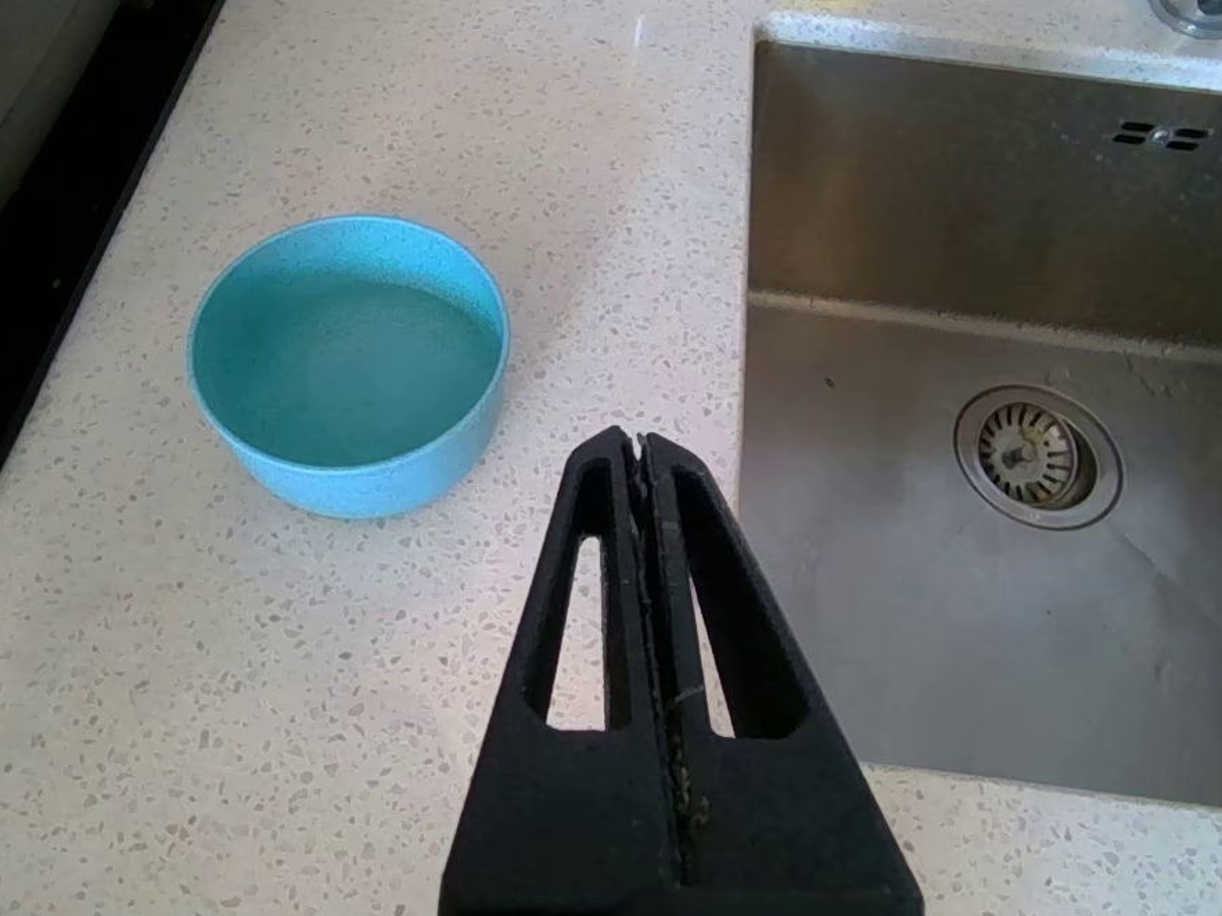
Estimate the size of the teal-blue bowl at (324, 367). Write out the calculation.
Actual size ≈ 12.4 cm
Edge pixels: (187, 367), (506, 367)
Size in the image = 506 - 187 = 319 px
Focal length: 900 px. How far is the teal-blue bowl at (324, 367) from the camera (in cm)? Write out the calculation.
Depth = focal length × actual size / size in the image = 900 × 12.4 / 319 = 35.0 cm
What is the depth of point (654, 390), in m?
0.390
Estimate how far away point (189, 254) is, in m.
0.417
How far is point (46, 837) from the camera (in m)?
0.306
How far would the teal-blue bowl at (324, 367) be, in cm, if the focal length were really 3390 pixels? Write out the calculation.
Depth = focal length × actual size / size in the image = 3390 × 12.4 / 319 = 131.8 cm
